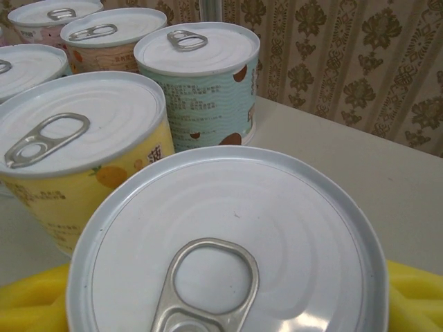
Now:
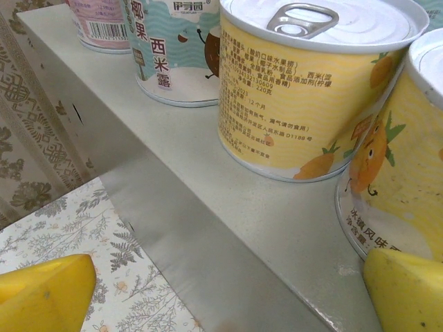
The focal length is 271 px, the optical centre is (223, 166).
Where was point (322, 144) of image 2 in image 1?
hidden
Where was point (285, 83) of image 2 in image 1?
[32, 199]
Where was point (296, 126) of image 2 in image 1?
[68, 226]
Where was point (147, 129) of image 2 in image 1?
out of view
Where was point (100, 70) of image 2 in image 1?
out of view
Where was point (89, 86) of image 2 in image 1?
out of view
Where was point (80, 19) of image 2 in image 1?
out of view
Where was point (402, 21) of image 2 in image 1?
[142, 122]
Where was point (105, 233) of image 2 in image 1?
hidden
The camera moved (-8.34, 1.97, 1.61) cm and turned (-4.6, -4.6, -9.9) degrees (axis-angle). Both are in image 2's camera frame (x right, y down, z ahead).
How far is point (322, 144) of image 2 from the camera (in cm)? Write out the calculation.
In image 1: hidden, so can't triangulate
Depth ≈ 10.4 cm
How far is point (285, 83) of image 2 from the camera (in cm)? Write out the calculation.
In image 1: (32, 199)
Lens distortion: small
Without the rotation = (32, 199) rotated by (4.6, 4.6, 9.9) degrees = (62, 146)
Disparity in x = 62 - 285 = -223 px
Pixels from centre = 62 - 223 = -161 px
Depth = (focal length * move right - pixels from centre * move ahead) / disparity = (271 * (-8.34) - (-161) * 1.61) / (-223) = (-2260.14 - (-259.21)) / (-223) = -2000.93 / (-223) = 9.0 cm
